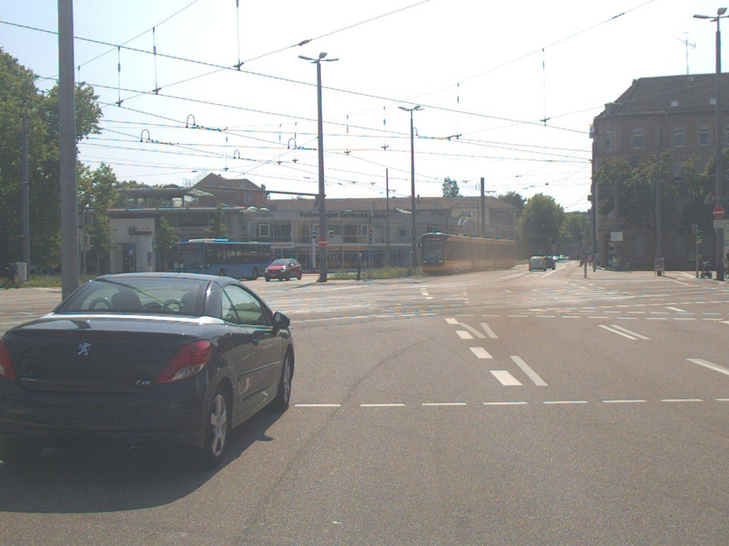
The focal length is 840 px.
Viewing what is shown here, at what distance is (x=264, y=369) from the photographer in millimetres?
7408

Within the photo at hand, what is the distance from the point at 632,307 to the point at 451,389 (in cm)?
1535

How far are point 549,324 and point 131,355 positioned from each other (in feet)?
47.7

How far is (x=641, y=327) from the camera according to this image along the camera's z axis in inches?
731

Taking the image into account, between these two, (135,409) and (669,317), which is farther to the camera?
(669,317)

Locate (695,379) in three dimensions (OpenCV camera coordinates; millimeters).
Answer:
(4478, 1373, 11183)

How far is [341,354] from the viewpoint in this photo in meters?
13.9

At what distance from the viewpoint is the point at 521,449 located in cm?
690

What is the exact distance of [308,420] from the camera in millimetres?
8177

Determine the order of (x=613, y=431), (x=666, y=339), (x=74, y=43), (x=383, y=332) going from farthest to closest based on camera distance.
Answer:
(x=383, y=332) > (x=666, y=339) > (x=74, y=43) > (x=613, y=431)

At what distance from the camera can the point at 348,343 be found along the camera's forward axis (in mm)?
15691

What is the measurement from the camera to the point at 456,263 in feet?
239

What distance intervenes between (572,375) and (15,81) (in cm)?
6791

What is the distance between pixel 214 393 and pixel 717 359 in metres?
9.85

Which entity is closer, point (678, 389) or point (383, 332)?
point (678, 389)

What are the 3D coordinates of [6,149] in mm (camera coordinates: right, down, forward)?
(-27151, -9008, 64439)

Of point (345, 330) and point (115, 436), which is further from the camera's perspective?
point (345, 330)

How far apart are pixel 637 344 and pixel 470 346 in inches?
124

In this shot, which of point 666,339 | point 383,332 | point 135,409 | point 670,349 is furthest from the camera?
point 383,332

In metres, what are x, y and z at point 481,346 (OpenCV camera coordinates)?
(2.14, 1.27, 15.19)

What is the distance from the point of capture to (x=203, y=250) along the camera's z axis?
58986 millimetres

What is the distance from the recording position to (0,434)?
571cm

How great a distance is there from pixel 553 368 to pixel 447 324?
23.1ft
